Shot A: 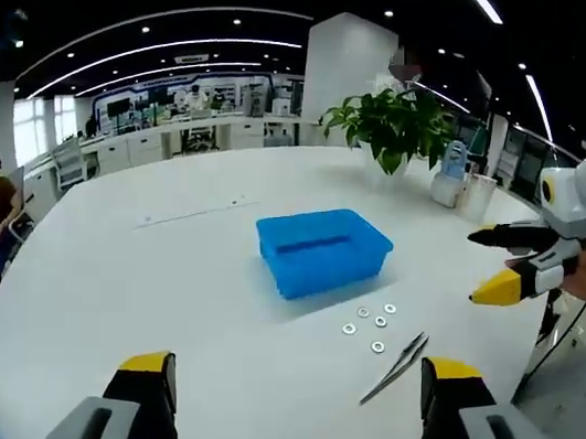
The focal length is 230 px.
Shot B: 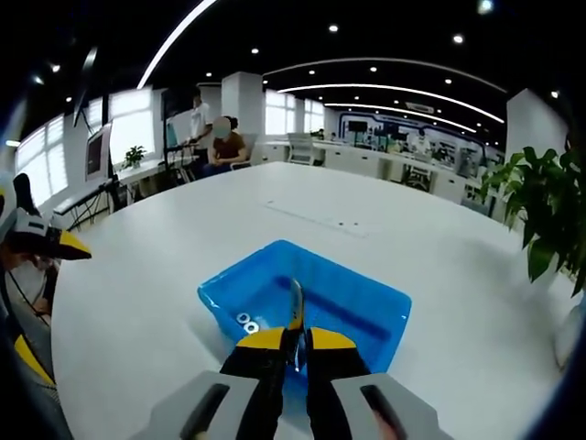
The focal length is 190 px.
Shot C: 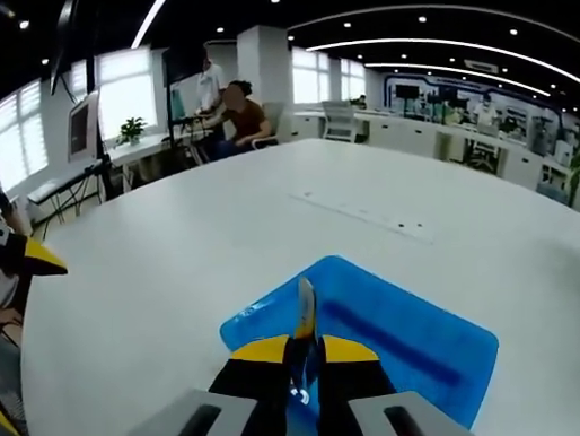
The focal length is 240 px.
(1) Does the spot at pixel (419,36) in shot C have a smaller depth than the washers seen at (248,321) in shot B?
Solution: no
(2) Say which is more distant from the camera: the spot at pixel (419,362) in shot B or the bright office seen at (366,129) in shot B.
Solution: the bright office seen at (366,129) in shot B
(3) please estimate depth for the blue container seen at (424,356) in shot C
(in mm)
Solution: 150 millimetres
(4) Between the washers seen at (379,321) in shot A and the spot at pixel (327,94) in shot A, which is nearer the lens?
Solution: the washers seen at (379,321) in shot A
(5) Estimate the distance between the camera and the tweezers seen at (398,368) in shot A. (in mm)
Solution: 189 millimetres
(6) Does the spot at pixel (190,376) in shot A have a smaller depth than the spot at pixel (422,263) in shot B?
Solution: yes
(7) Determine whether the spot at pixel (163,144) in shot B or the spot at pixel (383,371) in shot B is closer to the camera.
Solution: the spot at pixel (383,371) in shot B
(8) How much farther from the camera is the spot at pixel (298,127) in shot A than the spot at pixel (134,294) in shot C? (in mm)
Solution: 3143 millimetres
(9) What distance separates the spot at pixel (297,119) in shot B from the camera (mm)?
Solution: 4936 millimetres
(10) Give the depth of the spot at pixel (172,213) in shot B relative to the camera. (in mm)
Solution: 441 millimetres
